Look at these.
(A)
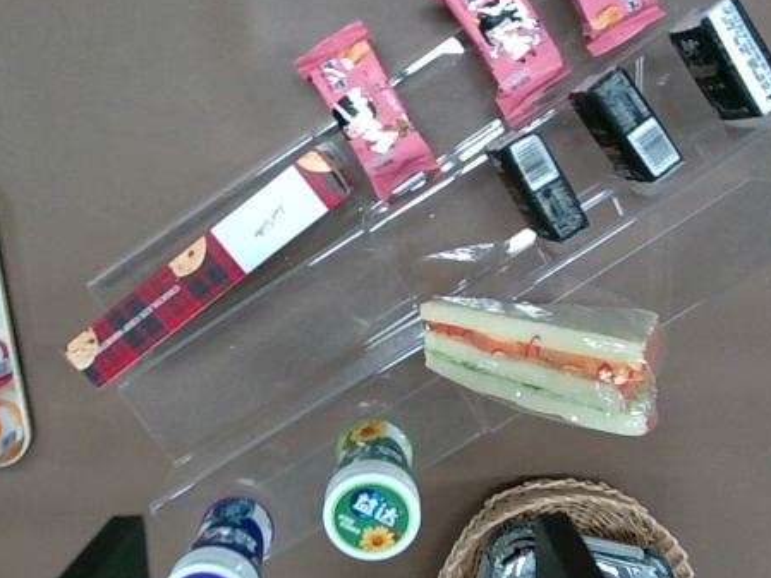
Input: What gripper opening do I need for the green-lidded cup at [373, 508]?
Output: approximately 5.1 centimeters
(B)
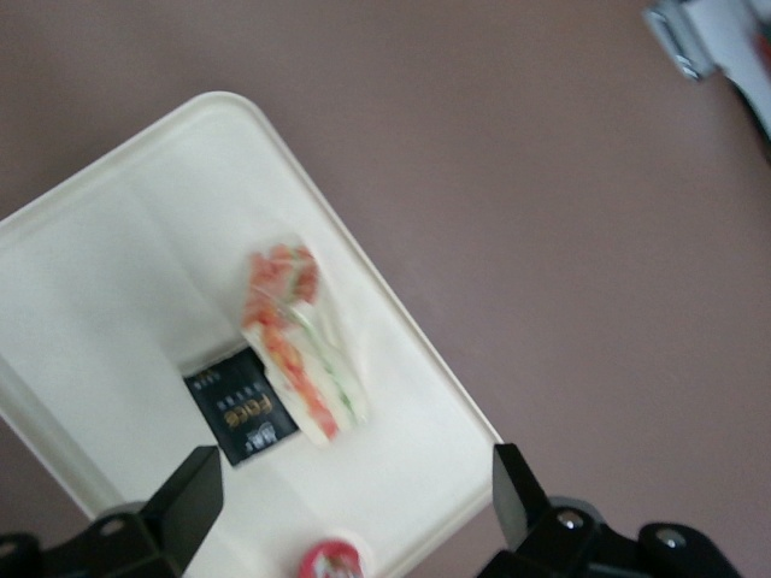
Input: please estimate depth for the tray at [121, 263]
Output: approximately 33.4 centimeters
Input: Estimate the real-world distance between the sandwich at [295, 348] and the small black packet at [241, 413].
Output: approximately 5.8 centimeters
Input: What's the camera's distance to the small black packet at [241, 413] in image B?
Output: approximately 32.4 centimeters
